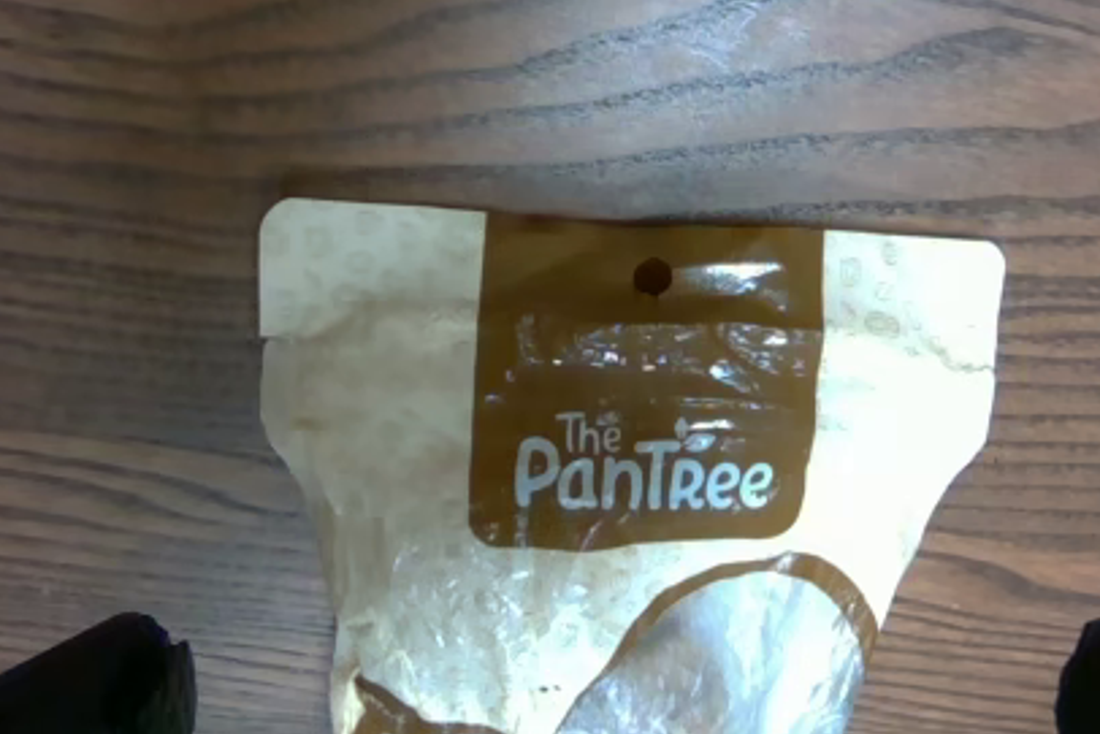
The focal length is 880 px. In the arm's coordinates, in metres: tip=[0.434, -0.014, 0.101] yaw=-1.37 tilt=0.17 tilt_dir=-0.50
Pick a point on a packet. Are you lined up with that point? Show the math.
Packet: at (627, 426)
Spot straight below the gripper: (548, 397)
Error right in the image ≈ 0.015 m
Error up in the image ≈ -0.006 m
Image right, in the arm's axes = (cos(yaw), sin(yaw)) = (cos(-1.37), sin(-1.37)) = (0.199, -0.980)
Image up, in the arm's axes = (-sin(yaw), cos(yaw)) = (0.980, 0.199)
Move = error right * image right + error up * image up = 0.015 * (0.199, -0.980) + (-0.006) * (0.980, 0.199) = (-0.003, -0.016) m
New position = tip + move = (0.434, -0.014) + (-0.003, -0.016) = (0.431, -0.030) m
Length of the move = sqrt((-0.003)^2 + (-0.016)^2) = 0.016 m
Lined up (within 0.02 m)? 0.016 < 0.02, so yes
